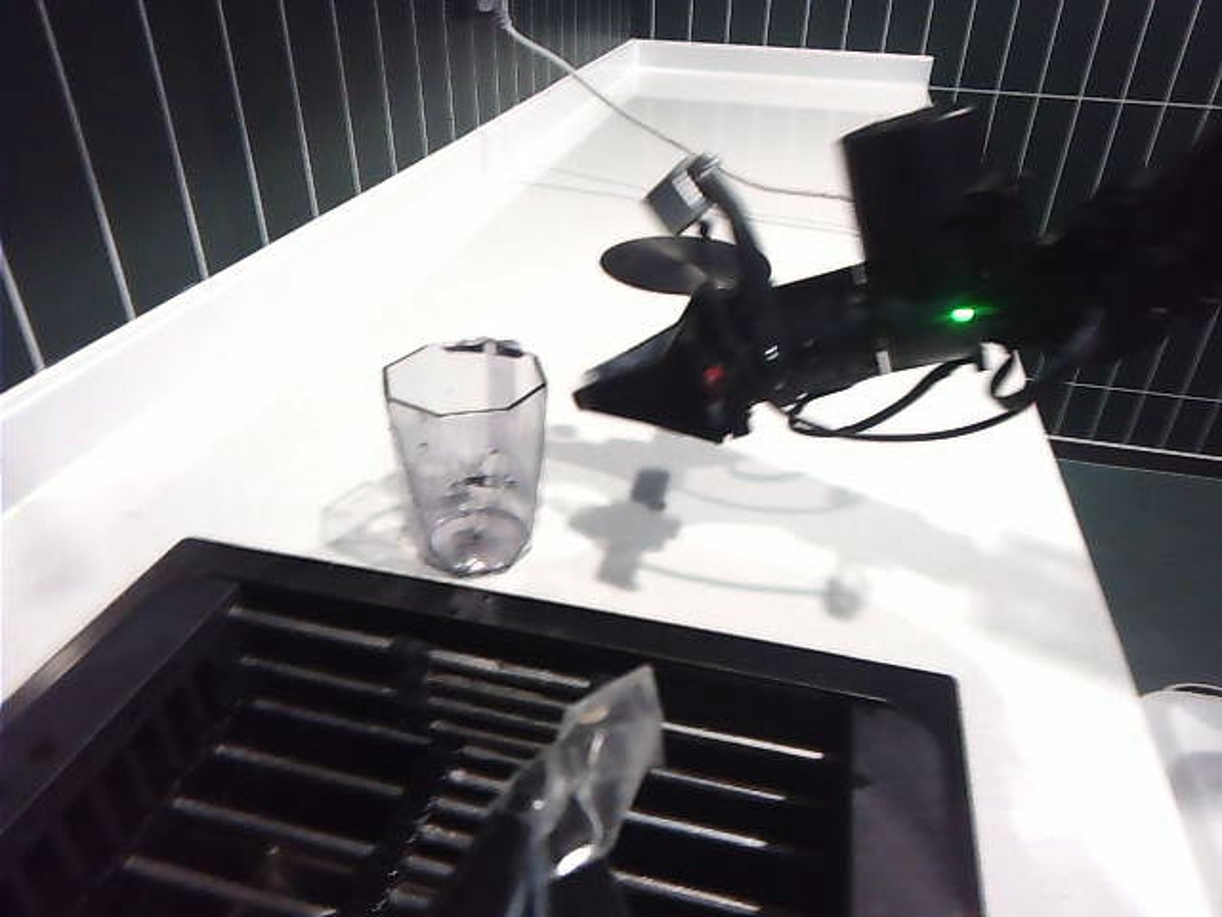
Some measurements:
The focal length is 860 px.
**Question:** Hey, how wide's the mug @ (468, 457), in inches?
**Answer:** Close to 2.7 in.

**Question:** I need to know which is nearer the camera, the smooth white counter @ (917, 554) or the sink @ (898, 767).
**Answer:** It looks like the sink is nearer.

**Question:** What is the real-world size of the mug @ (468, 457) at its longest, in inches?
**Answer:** 4.8 in.

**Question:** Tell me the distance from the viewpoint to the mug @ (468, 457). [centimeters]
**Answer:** 41.3 cm.

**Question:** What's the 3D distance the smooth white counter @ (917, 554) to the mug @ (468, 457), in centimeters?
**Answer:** Roughly 25.4 cm.

